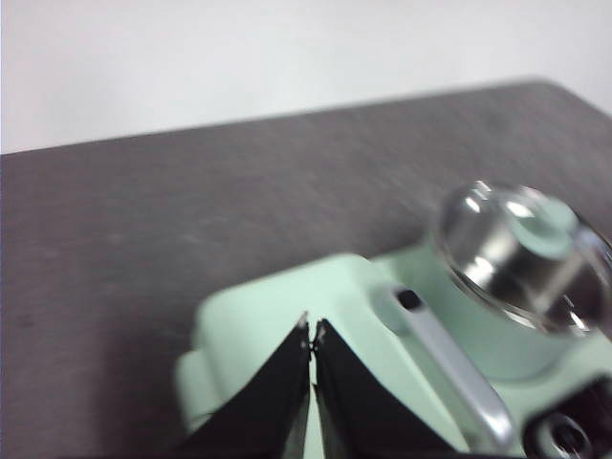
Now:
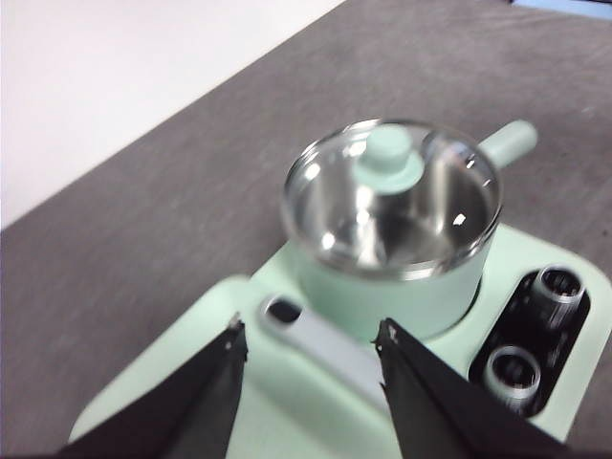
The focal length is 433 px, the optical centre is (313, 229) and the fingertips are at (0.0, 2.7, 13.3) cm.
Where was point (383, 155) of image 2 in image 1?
[547, 221]
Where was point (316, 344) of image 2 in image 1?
[427, 336]
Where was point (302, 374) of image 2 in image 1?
[396, 354]
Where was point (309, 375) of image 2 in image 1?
[402, 357]
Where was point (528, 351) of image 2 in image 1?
[584, 432]
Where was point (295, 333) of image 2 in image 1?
[411, 319]
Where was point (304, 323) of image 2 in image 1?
[421, 315]
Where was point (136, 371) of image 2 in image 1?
[258, 289]
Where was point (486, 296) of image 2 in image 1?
[565, 376]
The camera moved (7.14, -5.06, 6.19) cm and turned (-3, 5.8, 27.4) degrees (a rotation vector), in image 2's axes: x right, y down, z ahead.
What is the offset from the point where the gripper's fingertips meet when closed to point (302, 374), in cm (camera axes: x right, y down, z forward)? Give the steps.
Match in image 1: (396, 354)
Lens distortion: small
Corrected for the turn = (396, 354) rotated by (3, -5.8, -27.4) degrees = (393, 288)
Shift in x = 393 - 302 = 91 px
Pixels from centre = 393 - 313 = 80 px
Depth = (focal length * move right - pixels from centre * move ahead) / shift = (433 * 7.14 - 80 * 6.19) / 91 = (3091.62 - 495.2) / 91 = 2596.42 / 91 = 28.5 cm
Right of the camera = (x - centre x) * depth / focal length = (302 - 313) * 28.5 / 433 = -0.7 cm
Down from the camera = (y - centre y) * depth / focal length = (374 - 229) * 28.5 / 433 = 9.5 cm
From the fingertips = (right, down, depth) - fingertips = (-0.7, 9.5, 28.5) - (0.0, 2.7, 13.3) = (-0.7, 6.8, 15.2) cm
If I closed now, would that point be between the fingertips? no
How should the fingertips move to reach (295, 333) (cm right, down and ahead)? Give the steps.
Match in image 1: (411, 319)
Lens distortion: small
Corrected for the turn = (411, 319) rotated by (3, -5.8, -27.4) degrees = (391, 251)
Shift in x = 391 - 295 = 96 px
Pixels from centre = 391 - 313 = 78 px
Depth = (focal length * move right - pixels from centre * move ahead) / shift = (433 * 7.14 - 78 * 6.19) / 96 = (3091.62 - 482.82) / 96 = 2608.8 / 96 = 27.2 cm
Right of the camera = (x - centre x) * depth / focal length = (295 - 313) * 27.2 / 433 = -1.1 cm
Down from the camera = (y - centre y) * depth / focal length = (333 - 229) * 27.2 / 433 = 6.5 cm
From the fingertips = (right, down, depth) - fingertips = (-1.1, 6.5, 27.2) - (0.0, 2.7, 13.3) = (-1.1, 3.8, 13.9) cm
If I closed now, would that point be between the fingertips? no
